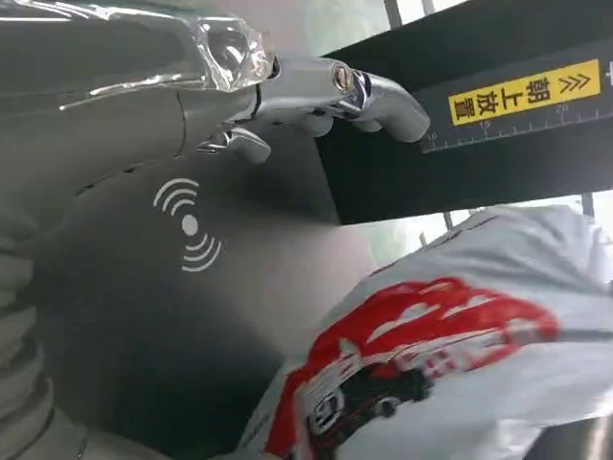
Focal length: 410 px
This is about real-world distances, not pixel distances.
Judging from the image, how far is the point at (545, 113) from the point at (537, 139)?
18 millimeters.
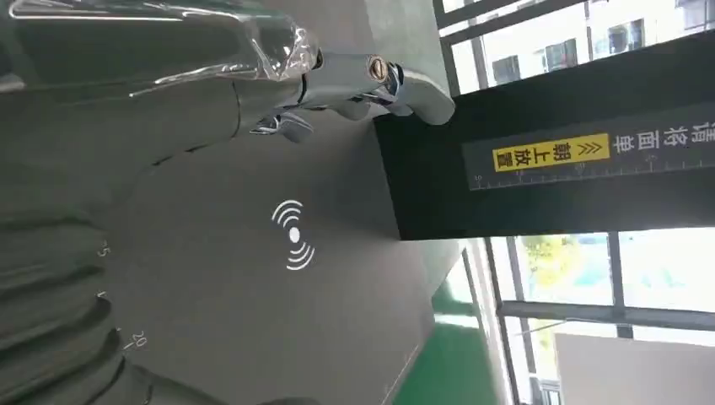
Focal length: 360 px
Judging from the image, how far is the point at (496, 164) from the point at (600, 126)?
91 millimeters.
